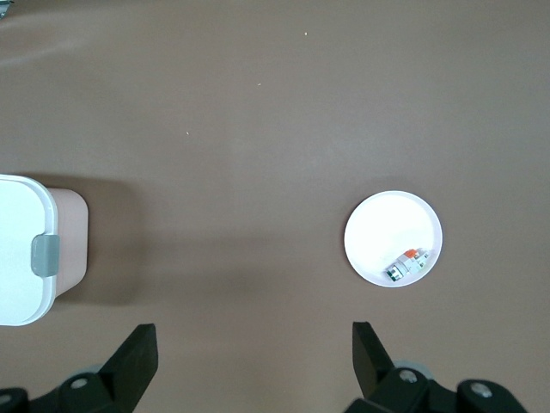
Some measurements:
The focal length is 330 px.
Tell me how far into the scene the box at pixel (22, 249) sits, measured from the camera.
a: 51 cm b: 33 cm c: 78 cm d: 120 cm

a

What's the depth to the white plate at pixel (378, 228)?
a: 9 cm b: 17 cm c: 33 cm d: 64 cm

d

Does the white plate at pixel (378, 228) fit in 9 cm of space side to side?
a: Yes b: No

b

